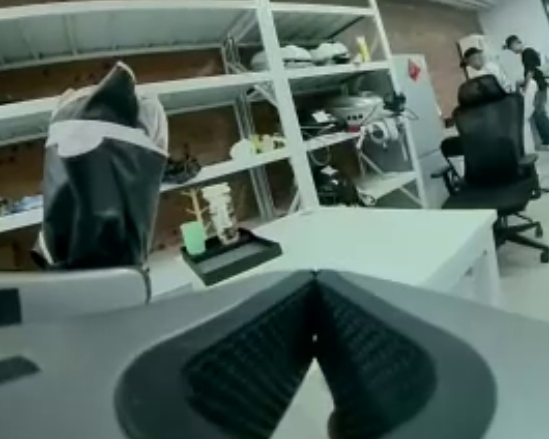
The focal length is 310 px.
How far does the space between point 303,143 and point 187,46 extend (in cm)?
104.9

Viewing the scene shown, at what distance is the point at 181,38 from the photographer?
1737 millimetres

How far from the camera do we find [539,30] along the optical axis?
3.233m

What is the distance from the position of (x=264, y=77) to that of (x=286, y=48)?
12.56 inches

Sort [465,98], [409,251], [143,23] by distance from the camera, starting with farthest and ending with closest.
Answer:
1. [465,98]
2. [143,23]
3. [409,251]

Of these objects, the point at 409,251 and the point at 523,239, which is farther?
the point at 523,239

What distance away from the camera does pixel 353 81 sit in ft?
7.653

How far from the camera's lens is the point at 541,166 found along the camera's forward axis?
2839 millimetres

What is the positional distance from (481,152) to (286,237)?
62.03 inches

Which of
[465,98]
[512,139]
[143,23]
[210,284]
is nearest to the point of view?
[210,284]

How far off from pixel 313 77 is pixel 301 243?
1348 millimetres

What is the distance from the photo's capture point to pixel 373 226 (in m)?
0.888

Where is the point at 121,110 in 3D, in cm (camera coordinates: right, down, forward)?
(-9.1, -5.8, 16.9)

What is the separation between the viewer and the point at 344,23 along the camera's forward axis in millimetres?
2009

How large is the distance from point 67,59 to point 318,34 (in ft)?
5.960

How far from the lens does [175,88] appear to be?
1.309 metres

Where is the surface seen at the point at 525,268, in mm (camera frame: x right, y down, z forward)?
(1400, 372, 1515)

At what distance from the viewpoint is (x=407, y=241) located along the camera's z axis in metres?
0.719

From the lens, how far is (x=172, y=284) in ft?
4.689

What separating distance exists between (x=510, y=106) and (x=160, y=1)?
2.109 m

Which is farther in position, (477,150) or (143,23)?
(477,150)

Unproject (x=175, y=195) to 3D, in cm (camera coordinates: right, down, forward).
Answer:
(-63.2, -13.4, 200.2)

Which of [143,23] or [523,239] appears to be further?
[523,239]
